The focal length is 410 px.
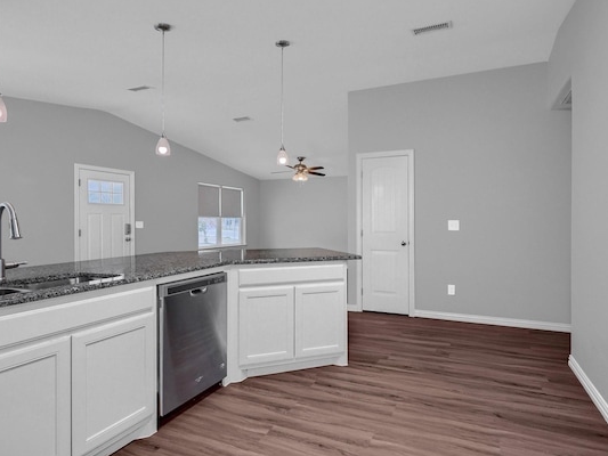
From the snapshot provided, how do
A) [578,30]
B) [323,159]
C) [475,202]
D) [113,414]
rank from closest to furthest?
[113,414], [578,30], [475,202], [323,159]

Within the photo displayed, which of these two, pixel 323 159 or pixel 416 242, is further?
pixel 323 159

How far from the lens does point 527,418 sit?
2318 millimetres

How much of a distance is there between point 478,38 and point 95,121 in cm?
524

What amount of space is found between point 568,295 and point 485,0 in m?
3.01

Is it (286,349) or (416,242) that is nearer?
(286,349)

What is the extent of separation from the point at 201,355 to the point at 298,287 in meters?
0.83

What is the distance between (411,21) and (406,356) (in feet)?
9.41

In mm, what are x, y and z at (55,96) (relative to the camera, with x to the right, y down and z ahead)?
(-3187, -1692, 5301)

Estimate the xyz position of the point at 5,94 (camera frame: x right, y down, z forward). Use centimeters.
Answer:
(-363, -163, 504)

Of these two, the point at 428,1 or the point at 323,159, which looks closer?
the point at 428,1

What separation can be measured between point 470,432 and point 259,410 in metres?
1.20

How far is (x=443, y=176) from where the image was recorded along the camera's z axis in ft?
15.6

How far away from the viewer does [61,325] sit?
1.73 metres

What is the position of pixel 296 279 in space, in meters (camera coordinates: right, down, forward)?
(-0.06, 0.38, 3.02)

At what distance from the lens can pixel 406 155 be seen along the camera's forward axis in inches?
194

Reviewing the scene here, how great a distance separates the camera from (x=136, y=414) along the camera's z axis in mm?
2101

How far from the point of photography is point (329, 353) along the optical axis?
10.3 ft

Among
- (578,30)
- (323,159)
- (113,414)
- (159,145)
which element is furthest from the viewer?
(323,159)

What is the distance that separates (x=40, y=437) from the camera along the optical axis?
165cm

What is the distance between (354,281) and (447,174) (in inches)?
68.9

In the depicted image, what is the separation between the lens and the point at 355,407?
249cm

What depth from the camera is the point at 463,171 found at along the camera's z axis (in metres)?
4.65
